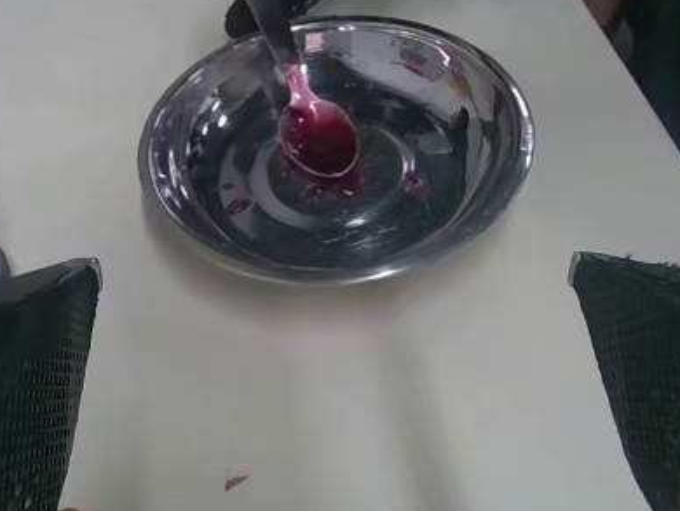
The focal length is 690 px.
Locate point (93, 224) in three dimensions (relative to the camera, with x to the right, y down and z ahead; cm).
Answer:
(-9.4, -1.2, 25.6)

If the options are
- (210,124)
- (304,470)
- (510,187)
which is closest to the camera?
(304,470)

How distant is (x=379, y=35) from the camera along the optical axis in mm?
268

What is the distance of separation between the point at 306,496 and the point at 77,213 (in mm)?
143

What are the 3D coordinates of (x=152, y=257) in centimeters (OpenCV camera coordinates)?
(-6.7, 0.1, 24.4)

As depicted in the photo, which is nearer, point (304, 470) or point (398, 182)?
point (304, 470)

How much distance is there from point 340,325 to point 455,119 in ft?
0.305

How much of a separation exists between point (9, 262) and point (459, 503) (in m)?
0.176

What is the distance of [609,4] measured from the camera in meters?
0.875

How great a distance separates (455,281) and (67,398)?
159 millimetres

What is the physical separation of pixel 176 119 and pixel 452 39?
4.26 inches

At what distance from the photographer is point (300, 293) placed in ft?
0.752

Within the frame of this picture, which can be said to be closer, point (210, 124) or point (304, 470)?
point (304, 470)

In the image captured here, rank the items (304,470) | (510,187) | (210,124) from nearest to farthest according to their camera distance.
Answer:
(304,470) → (510,187) → (210,124)

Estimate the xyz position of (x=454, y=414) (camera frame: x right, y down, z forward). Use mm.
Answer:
(31, 44, 200)

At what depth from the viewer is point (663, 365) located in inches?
3.29

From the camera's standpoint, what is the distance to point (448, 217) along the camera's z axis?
9.27 inches

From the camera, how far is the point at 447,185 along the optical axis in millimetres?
248

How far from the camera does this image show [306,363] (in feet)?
0.698

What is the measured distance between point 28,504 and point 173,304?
0.525 feet

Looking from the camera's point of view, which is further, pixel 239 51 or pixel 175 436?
pixel 239 51

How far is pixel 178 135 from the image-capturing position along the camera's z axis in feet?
0.836

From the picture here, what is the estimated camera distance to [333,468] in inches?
7.55
